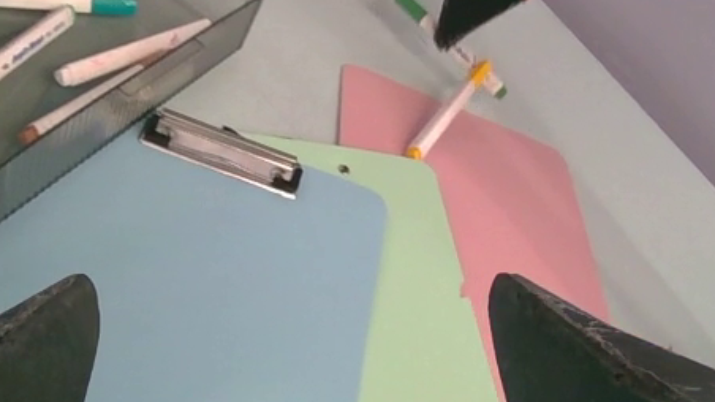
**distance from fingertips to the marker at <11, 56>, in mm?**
289mm

